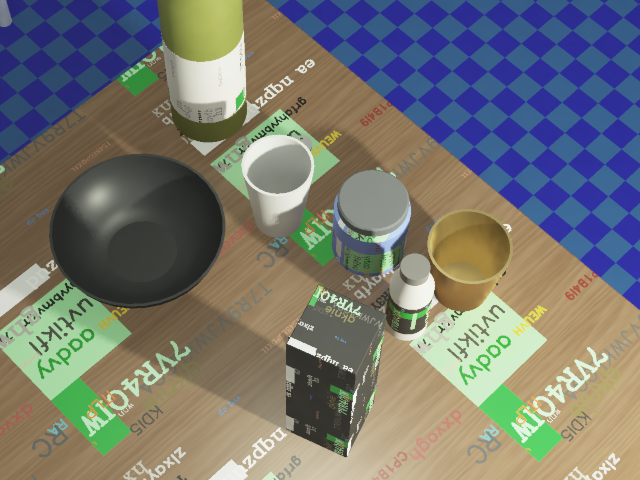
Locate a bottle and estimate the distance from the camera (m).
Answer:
(410, 298), 1.389 m

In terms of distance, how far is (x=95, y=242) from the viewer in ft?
4.96

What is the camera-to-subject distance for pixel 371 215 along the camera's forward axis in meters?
1.43

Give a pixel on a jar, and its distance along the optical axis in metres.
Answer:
[370, 223], 1.421 metres

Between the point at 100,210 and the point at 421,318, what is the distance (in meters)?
0.38

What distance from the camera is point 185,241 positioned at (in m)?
1.52

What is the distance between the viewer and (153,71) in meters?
1.63

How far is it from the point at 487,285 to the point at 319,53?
0.40 m

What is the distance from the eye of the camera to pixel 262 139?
4.793ft

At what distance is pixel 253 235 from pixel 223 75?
7.10 inches

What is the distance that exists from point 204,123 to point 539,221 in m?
1.07

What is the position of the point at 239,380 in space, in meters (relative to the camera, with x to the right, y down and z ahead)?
(-0.084, 0.147, 1.444)

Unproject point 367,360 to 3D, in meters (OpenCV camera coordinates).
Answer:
(0.043, 0.110, 1.254)

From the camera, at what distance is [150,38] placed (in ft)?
8.72

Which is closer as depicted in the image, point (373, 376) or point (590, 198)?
point (373, 376)

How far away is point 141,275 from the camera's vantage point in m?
1.50

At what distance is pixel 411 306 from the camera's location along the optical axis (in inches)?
55.06

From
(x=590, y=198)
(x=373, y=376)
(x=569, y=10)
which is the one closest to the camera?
(x=373, y=376)
